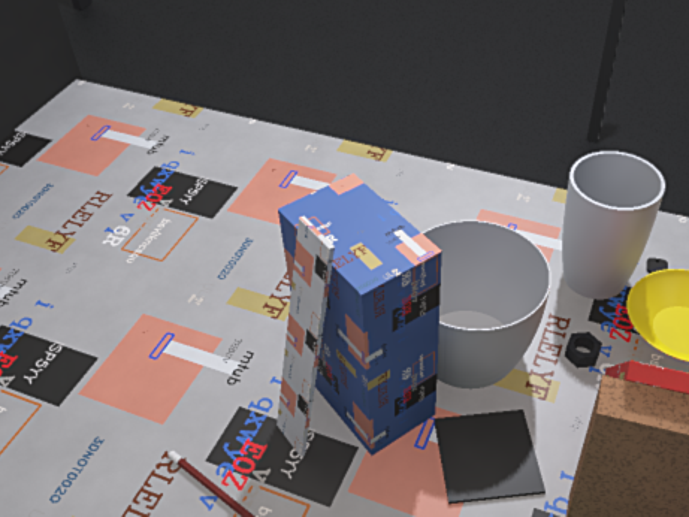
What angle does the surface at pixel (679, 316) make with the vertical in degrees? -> Around 90 degrees.
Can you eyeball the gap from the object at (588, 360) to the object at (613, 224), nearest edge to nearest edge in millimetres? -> Around 59 mm.
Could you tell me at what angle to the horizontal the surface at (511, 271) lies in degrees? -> Around 82 degrees.
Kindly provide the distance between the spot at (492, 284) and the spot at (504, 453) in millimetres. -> Around 185 mm.
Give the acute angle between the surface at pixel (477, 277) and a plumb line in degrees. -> Around 13 degrees.
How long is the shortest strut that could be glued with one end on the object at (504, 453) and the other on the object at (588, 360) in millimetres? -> Around 80 mm.
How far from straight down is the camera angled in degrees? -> Around 45 degrees.
